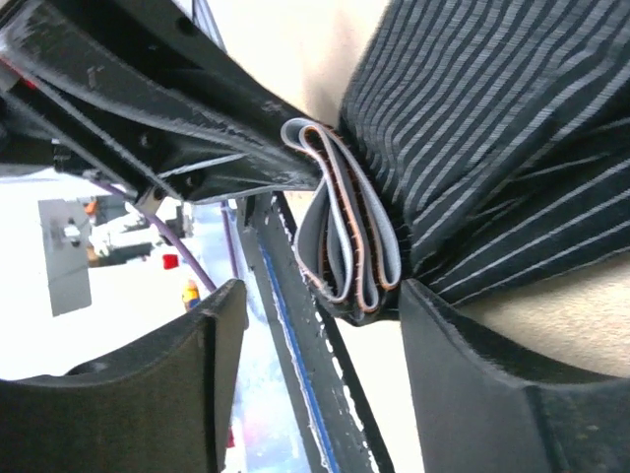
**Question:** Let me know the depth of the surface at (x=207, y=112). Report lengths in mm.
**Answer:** 167

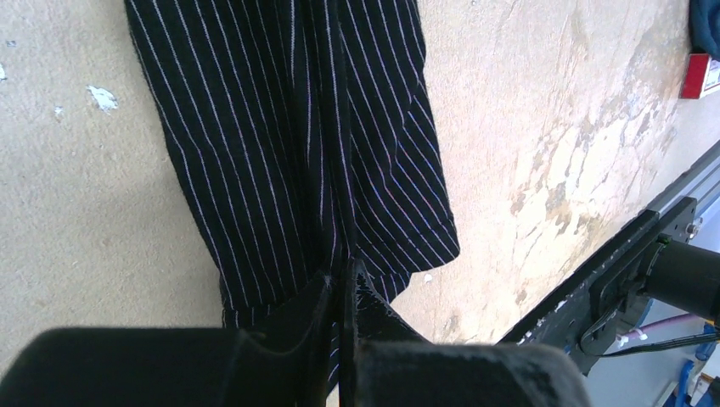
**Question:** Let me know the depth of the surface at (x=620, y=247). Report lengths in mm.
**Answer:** 347

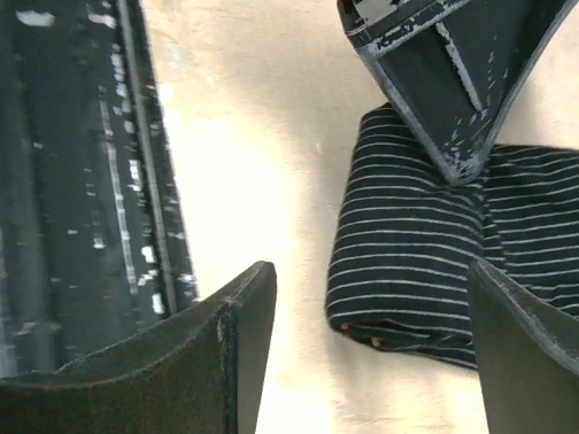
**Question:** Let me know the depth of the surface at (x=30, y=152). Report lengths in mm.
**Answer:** 233

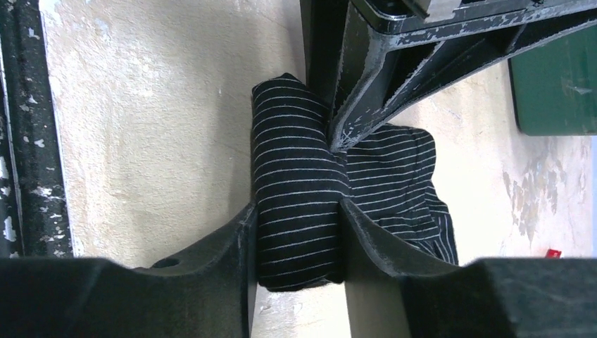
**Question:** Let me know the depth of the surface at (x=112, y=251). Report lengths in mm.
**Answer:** 122

